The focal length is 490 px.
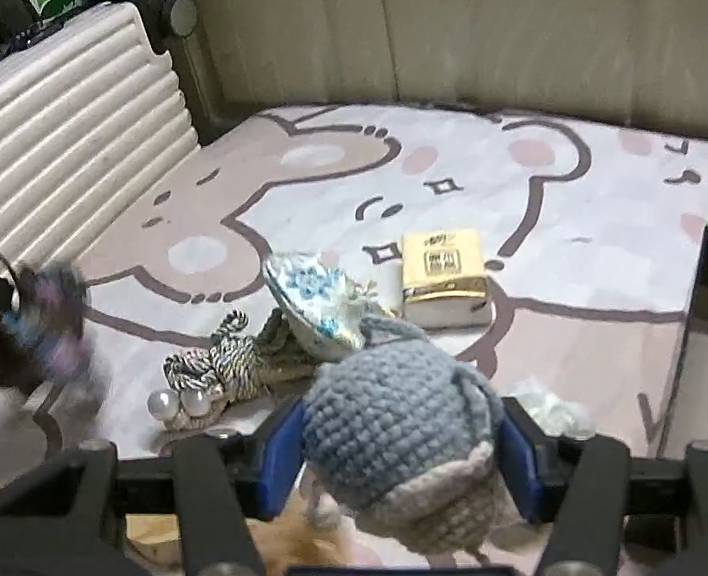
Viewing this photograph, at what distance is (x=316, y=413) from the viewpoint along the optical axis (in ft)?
0.39

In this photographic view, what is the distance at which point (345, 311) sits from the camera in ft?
0.82

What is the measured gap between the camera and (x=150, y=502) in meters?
0.08

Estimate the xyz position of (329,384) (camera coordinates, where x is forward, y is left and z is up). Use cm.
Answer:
(12.1, 0.6, -2.4)

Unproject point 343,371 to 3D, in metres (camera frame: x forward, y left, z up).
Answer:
(0.121, 0.003, -0.021)

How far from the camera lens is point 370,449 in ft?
0.35

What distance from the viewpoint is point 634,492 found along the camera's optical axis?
7.5 cm

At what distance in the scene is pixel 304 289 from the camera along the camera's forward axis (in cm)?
25.1

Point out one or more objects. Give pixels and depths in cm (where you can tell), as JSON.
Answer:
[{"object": "yellow tissue pack", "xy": [444, 273]}, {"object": "wooden board", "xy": [156, 538]}, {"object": "blue floral pouch", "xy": [314, 301], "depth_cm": 24.7}, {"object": "grey crochet toy", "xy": [404, 443], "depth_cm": 10.6}]

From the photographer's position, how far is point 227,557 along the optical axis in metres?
0.06

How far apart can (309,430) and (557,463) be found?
60 mm

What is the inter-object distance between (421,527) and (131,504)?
66 millimetres

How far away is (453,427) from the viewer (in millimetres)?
108

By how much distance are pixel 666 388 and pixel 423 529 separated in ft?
0.62
